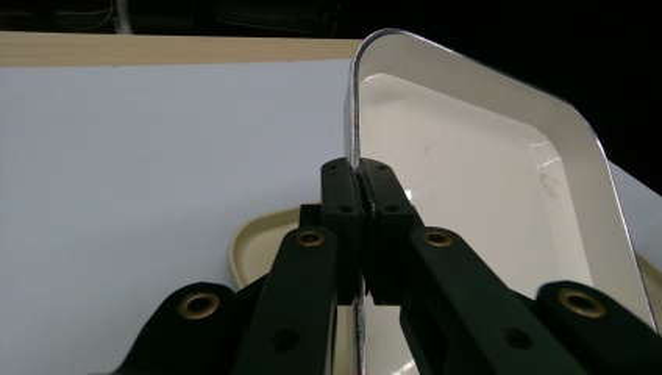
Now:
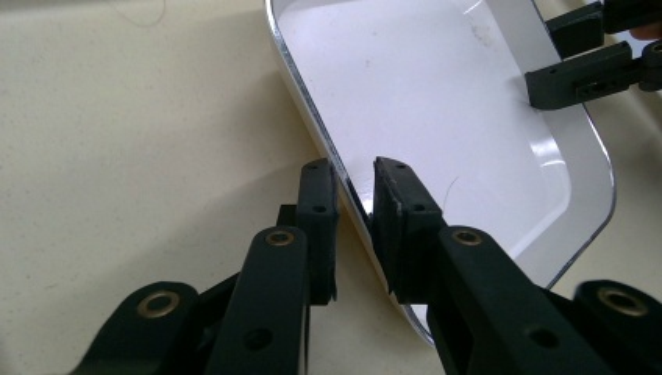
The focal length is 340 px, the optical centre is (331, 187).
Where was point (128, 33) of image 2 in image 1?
hidden
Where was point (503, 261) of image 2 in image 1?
on the gripper
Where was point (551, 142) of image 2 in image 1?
hidden
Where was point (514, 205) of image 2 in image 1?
hidden
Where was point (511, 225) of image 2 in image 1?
hidden
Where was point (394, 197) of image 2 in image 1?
on the gripper
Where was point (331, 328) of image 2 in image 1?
out of view
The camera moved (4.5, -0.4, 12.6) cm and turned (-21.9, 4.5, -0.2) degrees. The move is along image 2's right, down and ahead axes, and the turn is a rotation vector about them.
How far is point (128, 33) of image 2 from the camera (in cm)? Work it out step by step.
Match in image 1: hidden, so can't triangulate
Depth ≈ 12.5 cm
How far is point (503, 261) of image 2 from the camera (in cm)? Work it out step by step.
Match in image 1: it moves with the camera, so can't triangulate
Depth ≈ 6.3 cm
